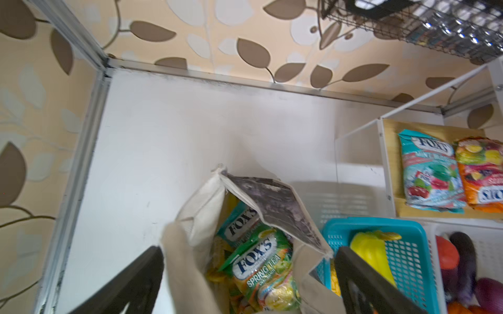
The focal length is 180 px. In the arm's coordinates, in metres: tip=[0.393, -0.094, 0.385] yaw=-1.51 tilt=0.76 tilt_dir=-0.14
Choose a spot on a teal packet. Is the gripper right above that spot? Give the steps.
Teal packet: pixel (432, 179)
Spot straight below the gripper: (223, 222)
Offset right in the image ≈ 0.392 m
Offset up in the image ≈ 0.075 m
Image right, in the arm's axes = (cos(yaw), sin(yaw)) = (cos(-1.51), sin(-1.51)) = (0.061, -0.998)
Image up, in the arm's axes = (-sin(yaw), cos(yaw)) = (0.998, 0.061)
Move = offset right · image right + offset up · image up = 0.392 · (0.061, -0.998) + 0.075 · (0.998, 0.061) = (0.099, -0.387) m
New position = tip + move = (0.393, -0.094) + (0.099, -0.387) = (0.492, -0.481) m
Distance to move = √(0.099² + (-0.387)²) = 0.399 m
Lined up (within 0.02 m)? 0.399 ≥ 0.02, so no
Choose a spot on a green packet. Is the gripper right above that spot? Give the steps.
Green packet: pixel (257, 266)
Spot straight below the gripper: (223, 222)
Offset right in the image ≈ 0.059 m
Offset up in the image ≈ -0.066 m
Image right, in the arm's axes = (cos(yaw), sin(yaw)) = (cos(-1.51), sin(-1.51)) = (0.061, -0.998)
Image up, in the arm's axes = (-sin(yaw), cos(yaw)) = (0.998, 0.061)
Move = offset right · image right + offset up · image up = 0.059 · (0.061, -0.998) + (-0.066) · (0.998, 0.061) = (-0.062, -0.063) m
New position = tip + move = (0.393, -0.094) + (-0.062, -0.063) = (0.331, -0.157) m
Distance to move = √((-0.062)² + (-0.063)²) = 0.088 m
Lined up (within 0.02 m)? 0.088 ≥ 0.02, so no
